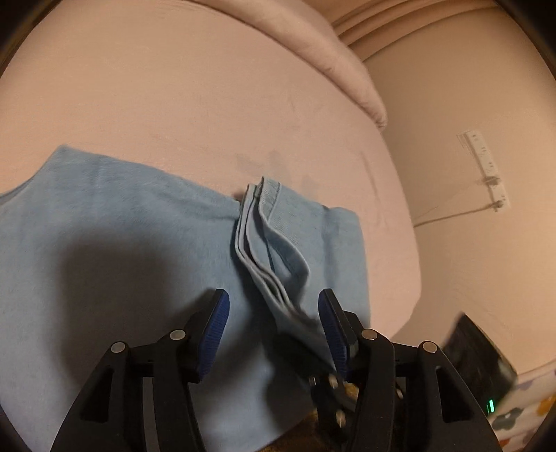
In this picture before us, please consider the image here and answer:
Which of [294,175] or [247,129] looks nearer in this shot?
[247,129]

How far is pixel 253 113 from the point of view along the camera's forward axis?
223 millimetres

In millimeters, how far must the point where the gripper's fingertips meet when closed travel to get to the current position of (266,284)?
12

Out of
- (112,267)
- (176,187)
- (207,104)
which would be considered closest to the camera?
(112,267)

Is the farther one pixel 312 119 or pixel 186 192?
pixel 312 119

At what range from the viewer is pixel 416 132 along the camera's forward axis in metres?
0.856

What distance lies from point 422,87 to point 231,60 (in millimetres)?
1220

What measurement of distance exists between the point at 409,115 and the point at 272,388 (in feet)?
4.290

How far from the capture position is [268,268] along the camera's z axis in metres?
0.146

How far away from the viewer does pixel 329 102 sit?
412 mm

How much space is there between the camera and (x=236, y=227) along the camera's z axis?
151mm

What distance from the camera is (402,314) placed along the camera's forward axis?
38.1cm

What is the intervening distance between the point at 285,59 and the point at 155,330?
20.01 inches

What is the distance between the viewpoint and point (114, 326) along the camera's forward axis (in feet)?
0.288

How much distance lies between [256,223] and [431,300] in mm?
1014

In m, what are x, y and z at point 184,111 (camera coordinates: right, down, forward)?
(-0.085, -0.117, 0.160)

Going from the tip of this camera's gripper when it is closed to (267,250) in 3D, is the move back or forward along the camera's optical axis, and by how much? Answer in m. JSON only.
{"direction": "forward", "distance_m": 0.021}

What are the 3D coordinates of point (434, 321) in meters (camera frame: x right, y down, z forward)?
(0.743, 0.396, 0.741)

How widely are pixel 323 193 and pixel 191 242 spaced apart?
0.620 feet

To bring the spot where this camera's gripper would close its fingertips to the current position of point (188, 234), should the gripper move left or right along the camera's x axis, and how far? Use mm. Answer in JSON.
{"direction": "left", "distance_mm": 56}

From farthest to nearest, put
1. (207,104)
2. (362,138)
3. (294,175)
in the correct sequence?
(362,138) → (294,175) → (207,104)

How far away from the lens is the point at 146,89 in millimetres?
136

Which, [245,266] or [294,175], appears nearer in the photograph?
[245,266]

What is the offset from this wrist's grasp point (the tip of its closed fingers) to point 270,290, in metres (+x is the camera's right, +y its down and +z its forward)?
(-0.004, 0.001, 0.010)

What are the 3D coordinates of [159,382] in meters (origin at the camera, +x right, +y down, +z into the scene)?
(-0.037, 0.046, 0.049)

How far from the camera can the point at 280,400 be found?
14.0 cm

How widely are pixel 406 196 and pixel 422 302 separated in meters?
0.525
